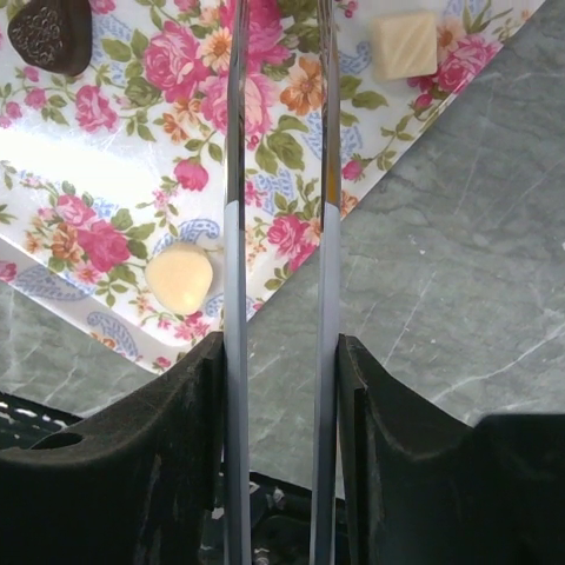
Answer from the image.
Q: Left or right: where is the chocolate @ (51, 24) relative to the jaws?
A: Left.
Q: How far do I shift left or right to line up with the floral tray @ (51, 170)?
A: Left by 0.111 m.
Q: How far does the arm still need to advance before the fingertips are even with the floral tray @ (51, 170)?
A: 0.107 m.
